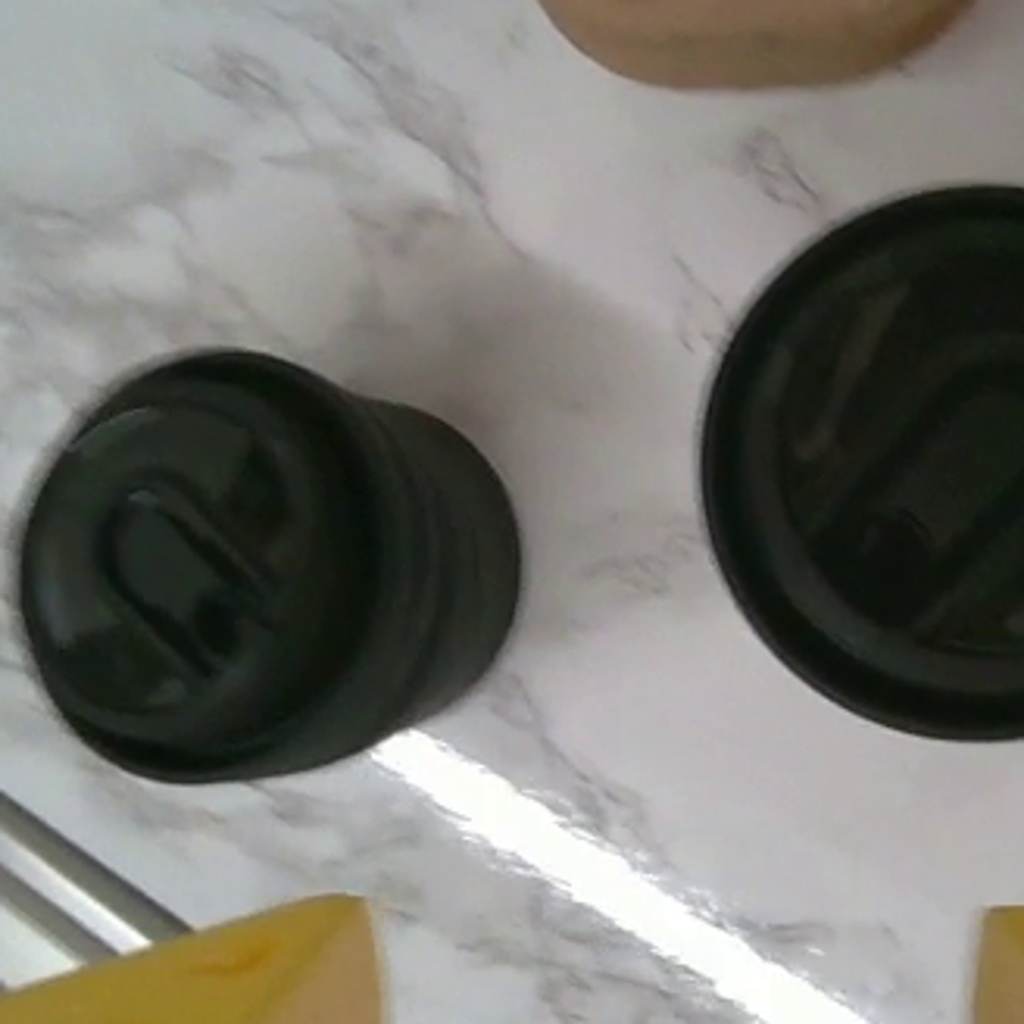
Q1. After rotating the photo 90 degrees clockwise, is the lid lower or higher than the coffee?
A1. lower

Q2. Which vertical rule-of-thirds line is the coffee farther from: right or left?
A2. right

Q3. Suppose a half-photo thumbnail must include the lid. Which half, left or right, should it show?
A3. right

